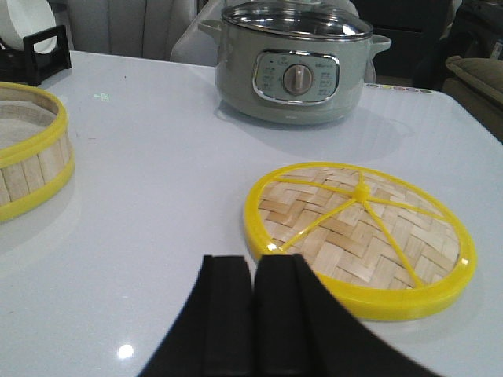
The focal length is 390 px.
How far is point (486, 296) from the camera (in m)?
0.338
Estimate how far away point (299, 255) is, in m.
0.117
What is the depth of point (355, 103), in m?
0.624
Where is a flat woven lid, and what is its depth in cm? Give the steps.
Pixel: (357, 236)
Edge pixels: (260, 179), (460, 293)
Apparent span = √((460 − 260)² + (293 − 179)²) = 230 px
Actual span ≈ 21.5 cm
Depth = focal length × actual span / apparent span = 390 × 21.5 / 230 = 36.5 cm
